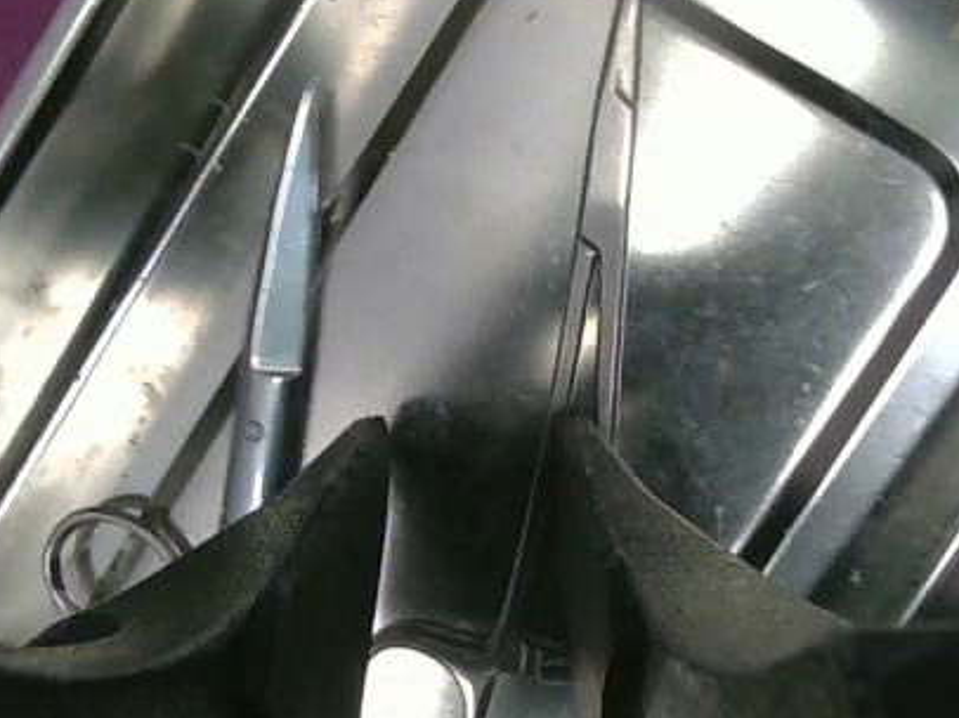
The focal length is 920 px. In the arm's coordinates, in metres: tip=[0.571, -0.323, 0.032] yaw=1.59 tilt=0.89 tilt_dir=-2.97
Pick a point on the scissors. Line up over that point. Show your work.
Scissors: pixel (596, 275)
Going straight down, the gripper lands at: (486, 422)
Offset right in the picture ≈ 0.018 m
Offset up in the picture ≈ 0.025 m
Picture right, in the arm's axes = (cos(yaw), sin(yaw)) = (cos(1.59), sin(1.59)) = (-0.019, 1.000)
Picture up, in the arm's axes = (-sin(yaw), cos(yaw)) = (-1.000, -0.019)
Move = offset right × picture right + offset up × picture up = 0.018 × (-0.019, 1.000) + 0.025 × (-1.000, -0.019) = (-0.025, 0.018) m
Target = tip + move = (0.571, -0.323) + (-0.025, 0.018) = (0.546, -0.305) m
Distance to move = √((-0.025)² + 0.018²) = 0.031 m
Lined up already (within 0.02 m)? 0.031 ≥ 0.02, so no
